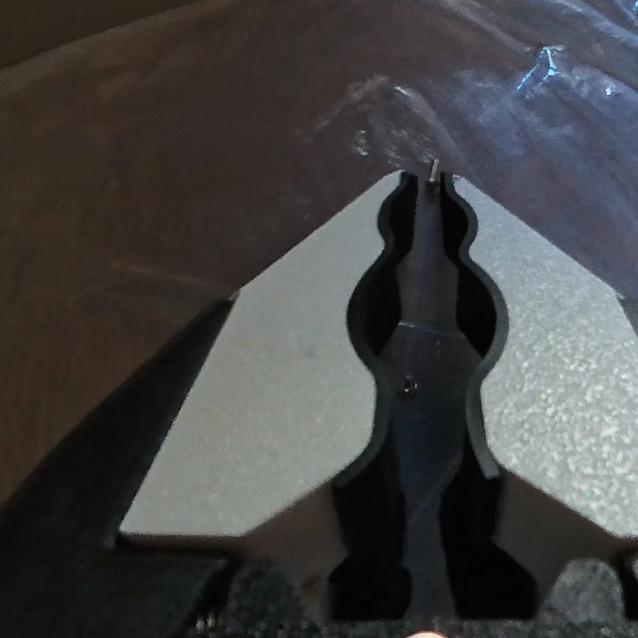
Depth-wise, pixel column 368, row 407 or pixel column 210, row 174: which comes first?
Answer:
Pixel column 368, row 407
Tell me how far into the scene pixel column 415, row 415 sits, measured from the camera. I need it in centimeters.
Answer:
Around 14.3 centimetres
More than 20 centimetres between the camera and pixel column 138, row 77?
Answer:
No
